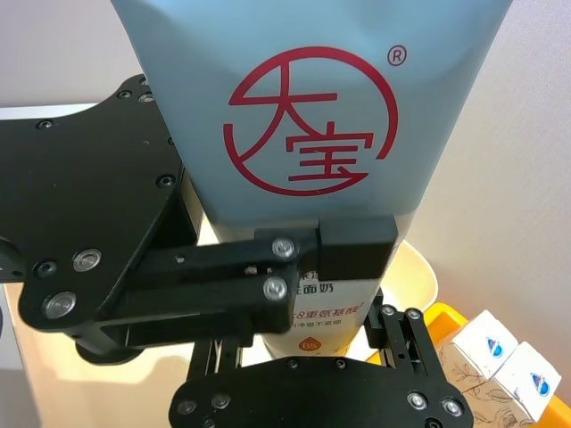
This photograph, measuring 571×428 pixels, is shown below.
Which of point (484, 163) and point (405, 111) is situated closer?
point (405, 111)

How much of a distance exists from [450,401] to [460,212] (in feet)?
0.86

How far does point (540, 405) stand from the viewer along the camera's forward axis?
0.811ft

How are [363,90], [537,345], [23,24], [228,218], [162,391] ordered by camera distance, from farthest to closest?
[23,24] → [537,345] → [162,391] → [228,218] → [363,90]

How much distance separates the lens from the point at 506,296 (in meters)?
0.32

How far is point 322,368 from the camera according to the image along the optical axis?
11.8cm

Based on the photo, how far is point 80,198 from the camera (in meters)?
0.08

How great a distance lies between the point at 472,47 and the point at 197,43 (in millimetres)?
52

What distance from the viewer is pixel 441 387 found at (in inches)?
4.48

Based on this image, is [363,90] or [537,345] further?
[537,345]

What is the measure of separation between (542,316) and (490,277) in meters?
0.05

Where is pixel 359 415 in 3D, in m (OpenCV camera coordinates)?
(0.022, 0.060, 0.104)

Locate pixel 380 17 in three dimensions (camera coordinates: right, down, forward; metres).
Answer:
(0.017, -0.036, 0.063)

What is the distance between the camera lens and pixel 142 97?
106mm

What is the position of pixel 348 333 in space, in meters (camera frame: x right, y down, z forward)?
(0.025, 0.049, 0.144)

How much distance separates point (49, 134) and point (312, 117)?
6.9 cm

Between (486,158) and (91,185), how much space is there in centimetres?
31.9

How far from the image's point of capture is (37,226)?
0.07 metres

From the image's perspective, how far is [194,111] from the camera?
7.4 centimetres

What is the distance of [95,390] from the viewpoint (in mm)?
281

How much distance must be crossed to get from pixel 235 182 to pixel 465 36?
57 millimetres

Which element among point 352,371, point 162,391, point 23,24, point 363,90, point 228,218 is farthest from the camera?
point 23,24

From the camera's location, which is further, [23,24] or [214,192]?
[23,24]
